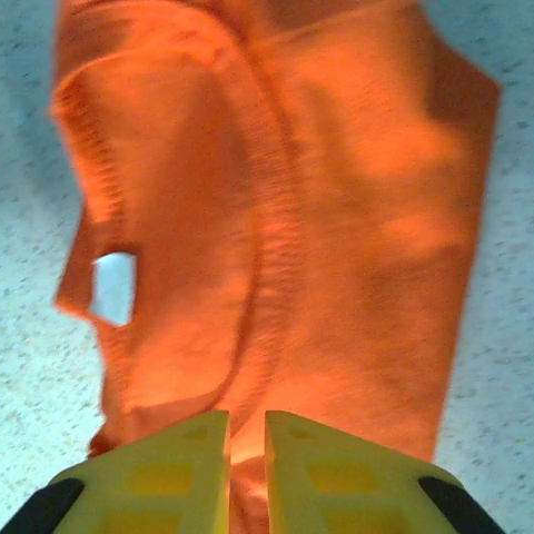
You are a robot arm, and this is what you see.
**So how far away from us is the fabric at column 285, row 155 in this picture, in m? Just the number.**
0.137

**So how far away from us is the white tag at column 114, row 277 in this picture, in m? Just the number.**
0.159

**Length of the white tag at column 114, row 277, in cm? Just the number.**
2.6

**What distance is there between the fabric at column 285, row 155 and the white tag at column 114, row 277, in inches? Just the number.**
3.0

